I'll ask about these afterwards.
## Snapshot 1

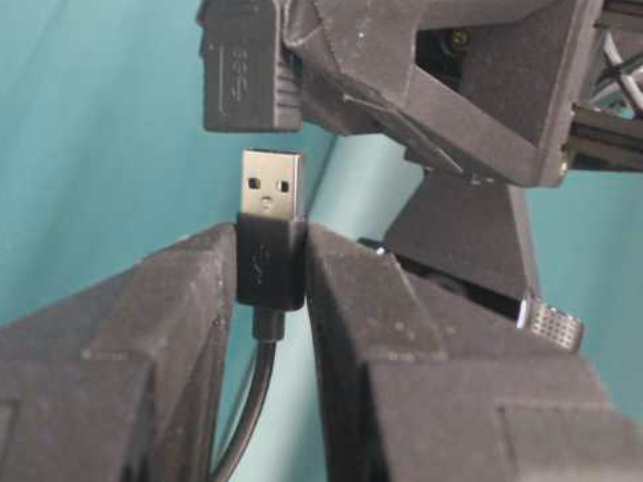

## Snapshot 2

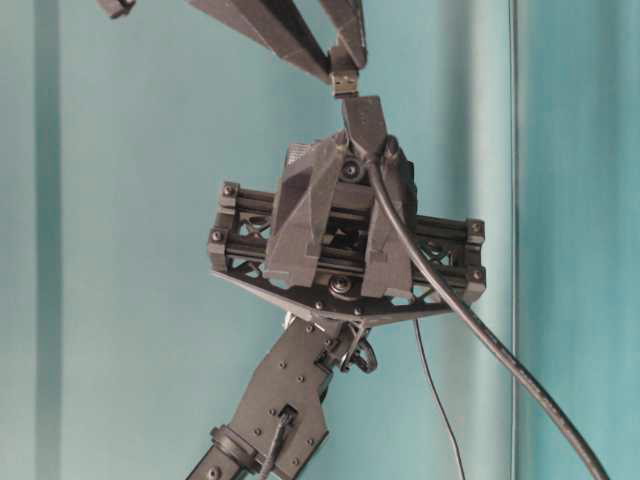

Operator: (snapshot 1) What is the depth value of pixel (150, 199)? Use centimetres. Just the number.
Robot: 39.5
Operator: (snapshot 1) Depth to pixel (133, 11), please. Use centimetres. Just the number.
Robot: 35.8
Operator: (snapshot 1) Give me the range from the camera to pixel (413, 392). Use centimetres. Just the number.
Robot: 7.8
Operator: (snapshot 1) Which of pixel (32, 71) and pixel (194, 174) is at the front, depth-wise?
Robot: pixel (32, 71)
